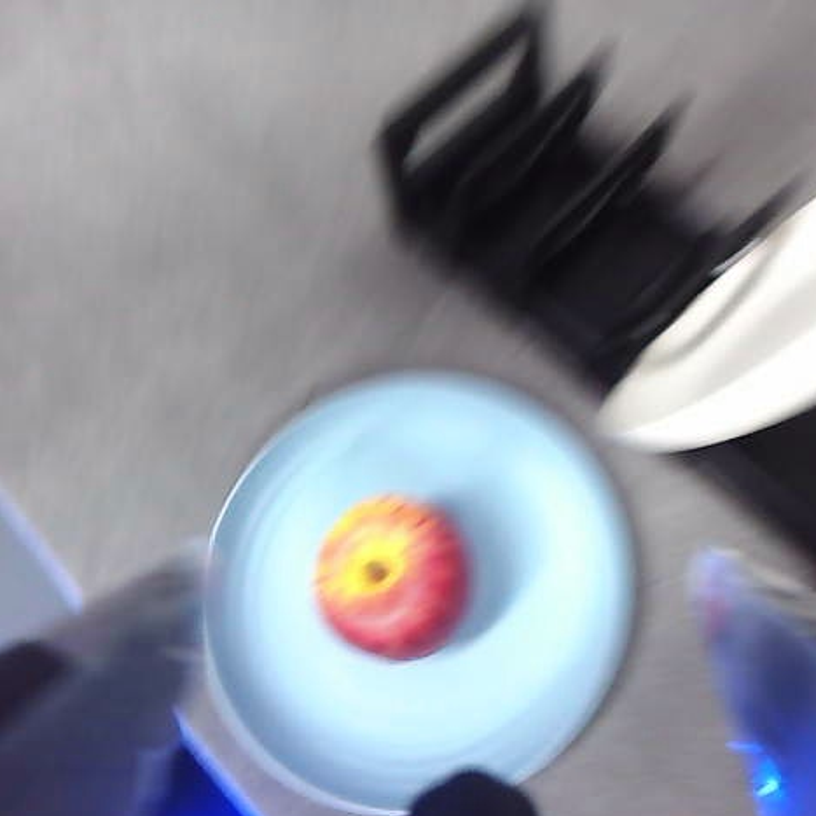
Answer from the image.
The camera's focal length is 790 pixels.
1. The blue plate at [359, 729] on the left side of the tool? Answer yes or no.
Yes
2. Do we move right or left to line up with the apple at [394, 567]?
Left!
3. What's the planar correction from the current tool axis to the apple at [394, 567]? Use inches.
The in-plane displacement from the gripper axis to the apple at [394, 567] amounts to 1.1 inches to the left and 4.1 inches down.
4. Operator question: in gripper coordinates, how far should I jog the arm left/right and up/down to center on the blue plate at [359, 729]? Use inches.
Move 1.8 inches to the left and 7.6 inches down.
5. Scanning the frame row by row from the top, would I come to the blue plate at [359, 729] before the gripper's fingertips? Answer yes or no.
No.
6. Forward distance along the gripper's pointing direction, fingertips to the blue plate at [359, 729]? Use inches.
Roughly 6.7 inches ahead of the tips.
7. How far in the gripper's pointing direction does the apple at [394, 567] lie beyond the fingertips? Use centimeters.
Roughly 16.6 centimeters ahead of the tips.
